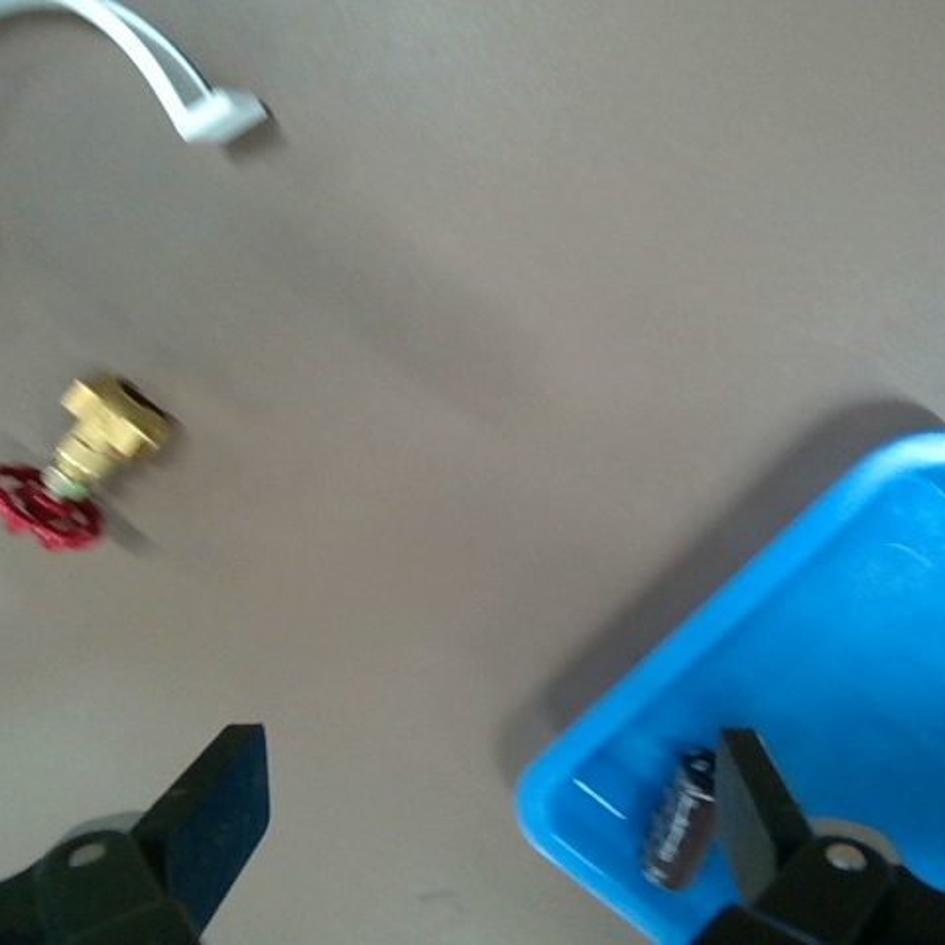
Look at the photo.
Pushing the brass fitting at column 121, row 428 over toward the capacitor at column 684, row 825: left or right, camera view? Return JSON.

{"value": "right"}

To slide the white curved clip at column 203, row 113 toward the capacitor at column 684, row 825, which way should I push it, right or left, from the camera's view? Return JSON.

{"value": "right"}

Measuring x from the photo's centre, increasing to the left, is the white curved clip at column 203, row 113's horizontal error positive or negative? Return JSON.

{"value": "positive"}

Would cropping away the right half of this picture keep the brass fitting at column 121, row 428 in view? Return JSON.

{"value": "yes"}

